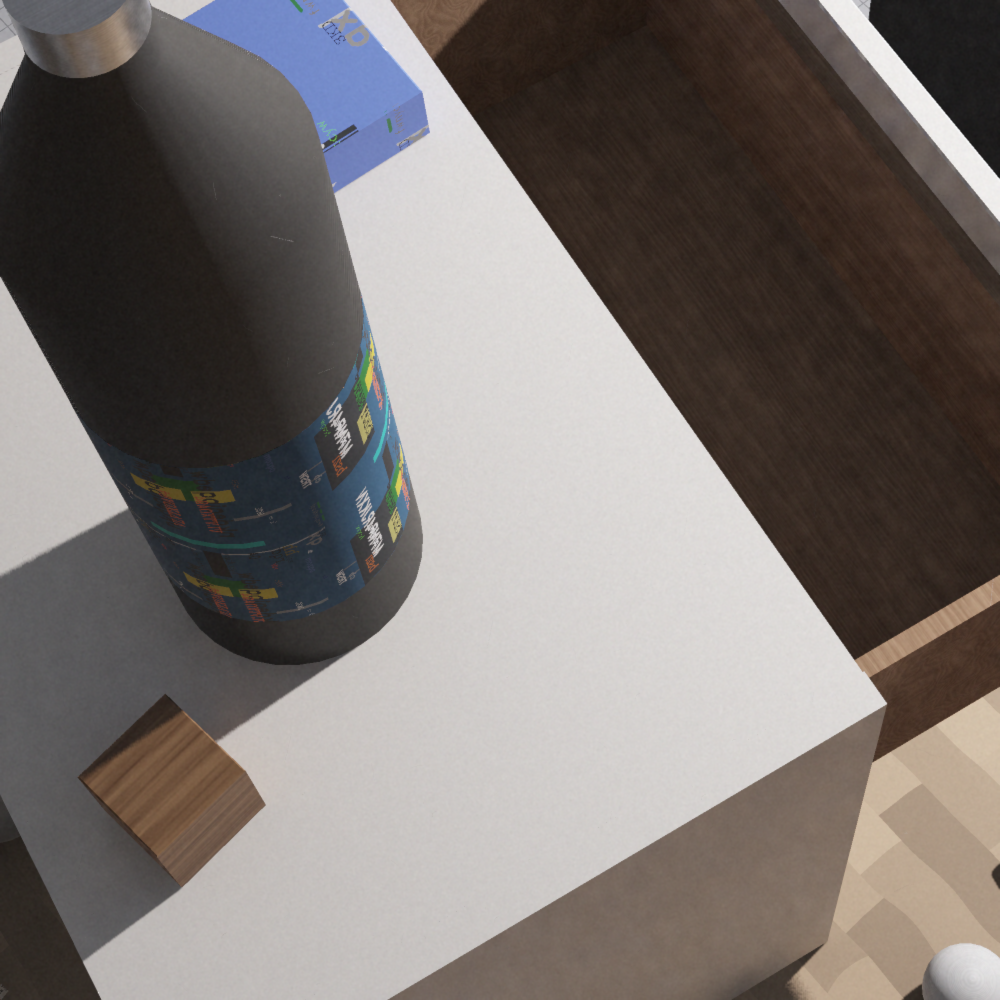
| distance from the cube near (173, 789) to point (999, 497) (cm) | 39.7 |
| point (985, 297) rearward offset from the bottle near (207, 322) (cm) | 29.9 |
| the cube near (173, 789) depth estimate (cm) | 68.6 |
